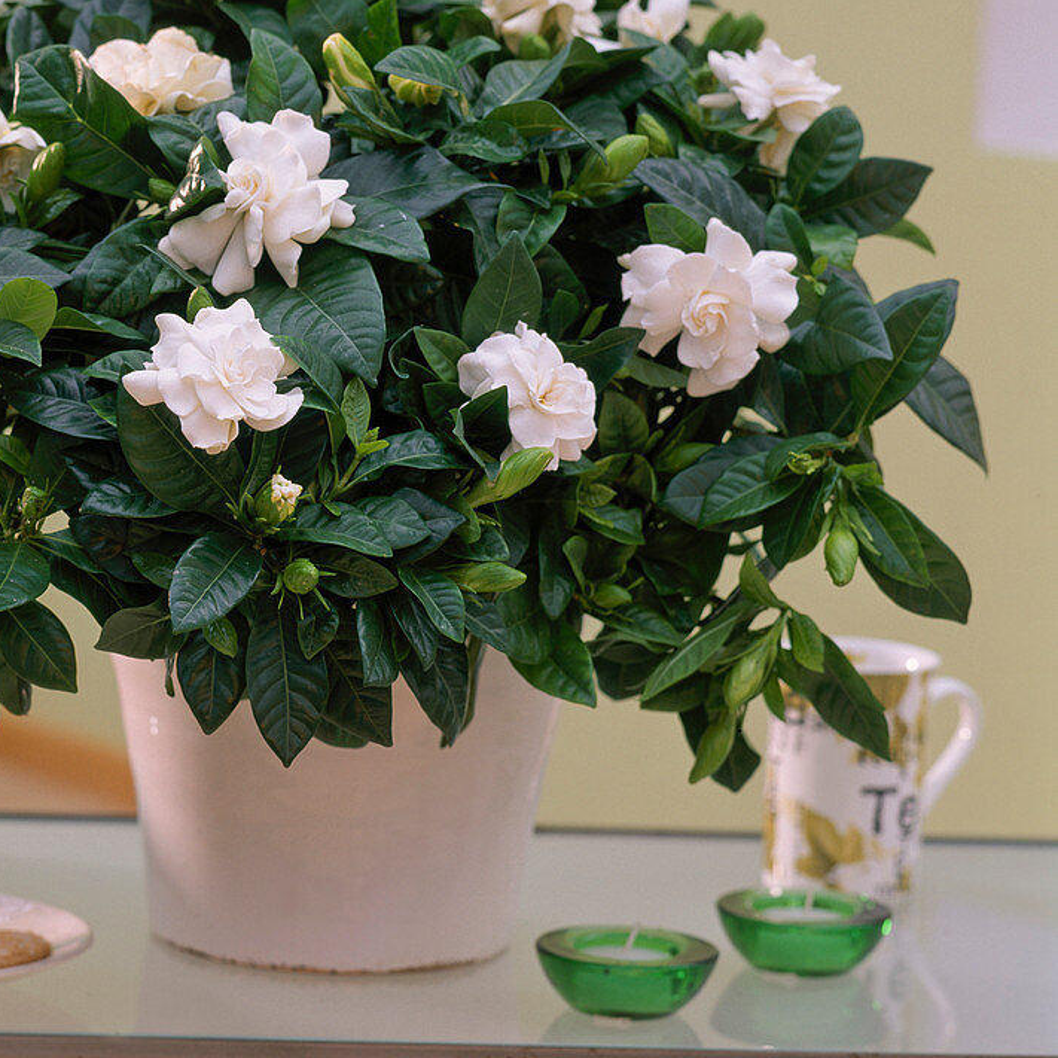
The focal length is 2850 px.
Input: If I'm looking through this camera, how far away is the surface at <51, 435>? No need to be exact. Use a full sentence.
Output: Looking through the camera, the surface at <51, 435> is about 102 cm away.
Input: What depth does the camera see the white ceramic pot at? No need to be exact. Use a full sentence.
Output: Seen from the camera, the white ceramic pot lies at a depth of 110 cm.
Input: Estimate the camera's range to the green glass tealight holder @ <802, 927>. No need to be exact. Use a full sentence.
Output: The z-distance from the camera to the green glass tealight holder @ <802, 927> is 115 cm.
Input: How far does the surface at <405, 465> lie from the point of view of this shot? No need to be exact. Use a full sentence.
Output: The distance from the camera to the surface at <405, 465> is 101 cm.
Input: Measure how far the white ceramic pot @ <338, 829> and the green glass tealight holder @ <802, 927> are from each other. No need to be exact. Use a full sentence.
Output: As the crow flies, the white ceramic pot @ <338, 829> to the green glass tealight holder @ <802, 927> is 20 cm.
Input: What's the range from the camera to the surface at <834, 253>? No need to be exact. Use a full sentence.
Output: The distance from the camera to the surface at <834, 253> is 111 cm.
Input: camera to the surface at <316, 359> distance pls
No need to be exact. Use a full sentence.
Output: From the viewpoint of this photo, the surface at <316, 359> is 100 cm away.
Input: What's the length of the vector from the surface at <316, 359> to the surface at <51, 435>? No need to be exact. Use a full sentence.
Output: The estimated distance from the surface at <51, 435> to the surface at <316, 359> is 10 cm.
